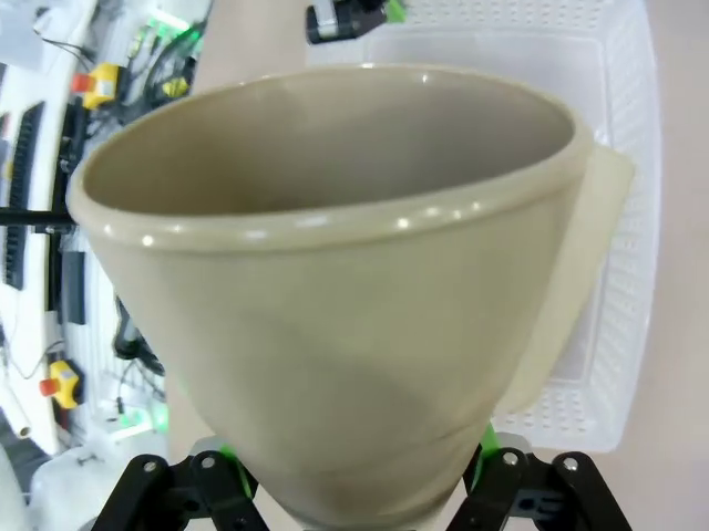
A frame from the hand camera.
1. Quick sanity check: the spot at pixel x=75, y=440 more than 30 cm out from the camera?
Yes
2. Estimate depth: the basket at x=633, y=220.
~23.5 cm
3. Quick one: depth of the spot at pixel x=26, y=277?
~69.1 cm
4. Determine the additional camera distance of the spot at pixel x=162, y=404 over the spot at pixel x=651, y=367.
~36.5 cm
5. What is the true 3D distance from the basket at x=633, y=220 to the spot at pixel x=55, y=29?
~120.0 cm
6. I need to know if the spot at pixel x=413, y=30 is closer than 40 cm to the camera.
Yes
7. Is the distance from the camera to the spot at pixel x=592, y=331 smaller than the distance from the camera to the spot at pixel x=55, y=29?
Yes
8. How much distance lies between the spot at pixel x=26, y=277 and the spot at pixel x=592, y=331, point to point?
~101.6 cm
